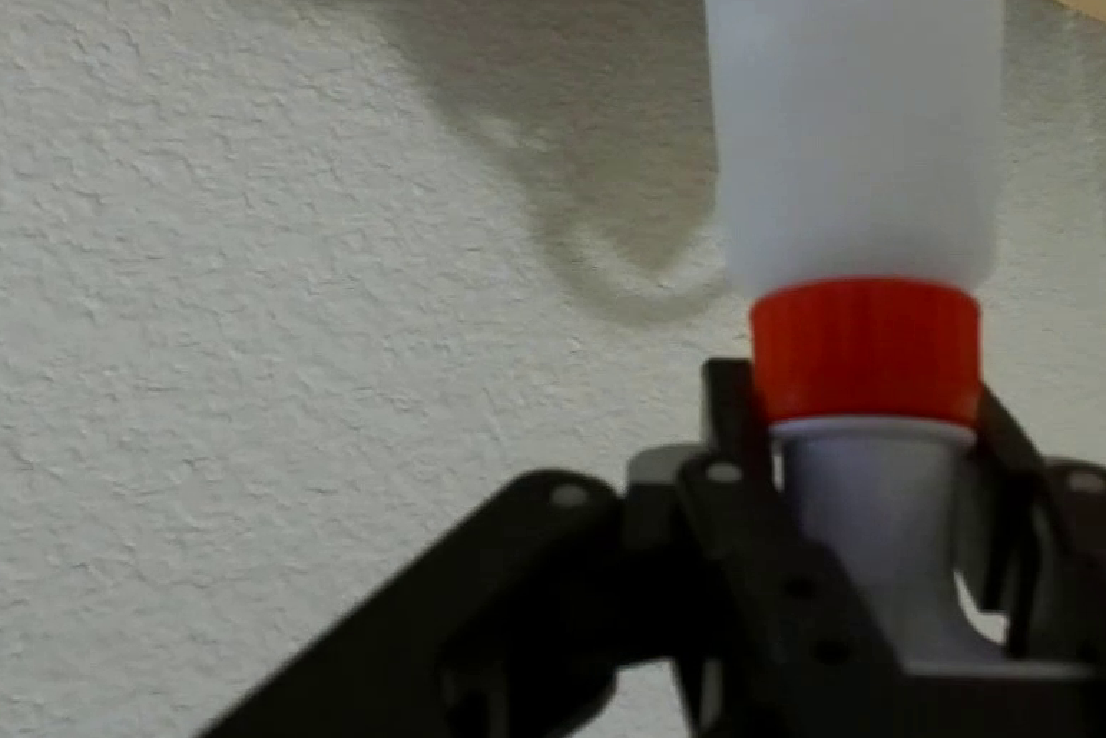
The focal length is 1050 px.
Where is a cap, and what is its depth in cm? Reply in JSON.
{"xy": [864, 338], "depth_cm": 14.5}
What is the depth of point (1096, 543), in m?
0.112
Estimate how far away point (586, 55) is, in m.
0.474
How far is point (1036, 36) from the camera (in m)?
0.672
